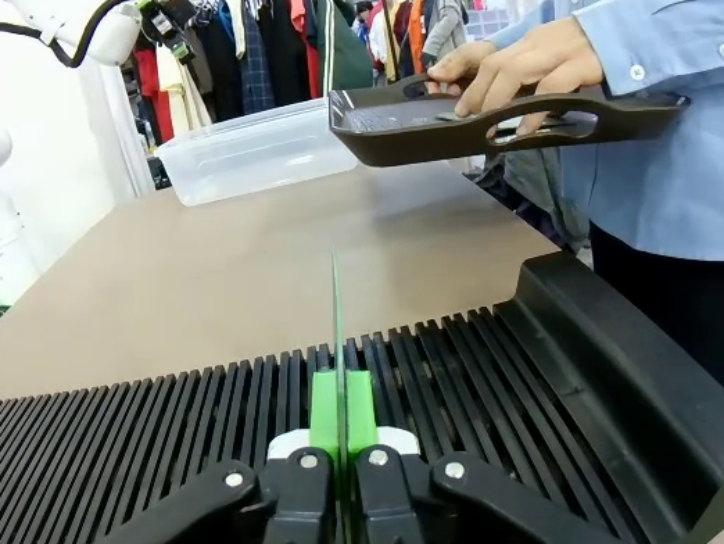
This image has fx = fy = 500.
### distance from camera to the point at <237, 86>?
Roughly 186.5cm.

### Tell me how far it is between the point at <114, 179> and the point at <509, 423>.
Roughly 204.6cm.

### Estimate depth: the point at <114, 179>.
Roughly 188.0cm.

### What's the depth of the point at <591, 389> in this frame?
Roughly 20.3cm.

